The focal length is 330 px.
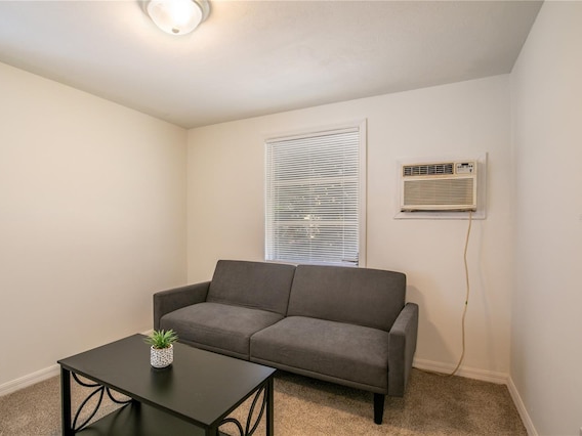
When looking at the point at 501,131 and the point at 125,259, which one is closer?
the point at 501,131

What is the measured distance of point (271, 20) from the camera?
1.91 metres

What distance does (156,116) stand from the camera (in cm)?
351

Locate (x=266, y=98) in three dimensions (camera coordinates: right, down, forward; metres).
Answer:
(-0.22, -1.09, 3.03)

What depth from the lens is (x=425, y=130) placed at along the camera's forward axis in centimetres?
278

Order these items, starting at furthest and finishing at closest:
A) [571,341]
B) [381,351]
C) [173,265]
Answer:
1. [173,265]
2. [381,351]
3. [571,341]

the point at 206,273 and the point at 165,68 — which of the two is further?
the point at 206,273

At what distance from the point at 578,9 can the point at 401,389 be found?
2.06 metres

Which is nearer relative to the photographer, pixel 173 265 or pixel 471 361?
pixel 471 361

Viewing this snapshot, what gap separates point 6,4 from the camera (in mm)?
1762

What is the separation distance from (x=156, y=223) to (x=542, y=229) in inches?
131

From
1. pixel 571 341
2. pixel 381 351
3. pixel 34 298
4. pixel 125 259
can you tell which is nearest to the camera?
pixel 571 341

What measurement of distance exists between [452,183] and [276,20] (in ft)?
5.72

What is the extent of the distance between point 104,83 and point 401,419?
3.30 metres

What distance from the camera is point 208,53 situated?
88.1 inches

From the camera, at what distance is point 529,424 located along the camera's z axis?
196 cm

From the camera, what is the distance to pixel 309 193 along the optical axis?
3310 millimetres

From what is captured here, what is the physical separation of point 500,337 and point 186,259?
126 inches

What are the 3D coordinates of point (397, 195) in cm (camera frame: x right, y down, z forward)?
(91, -19, 287)

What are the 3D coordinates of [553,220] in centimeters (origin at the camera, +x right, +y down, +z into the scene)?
(132, 1, 168)

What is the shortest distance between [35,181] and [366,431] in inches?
115

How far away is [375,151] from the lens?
2.97m

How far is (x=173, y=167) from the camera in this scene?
3.79m
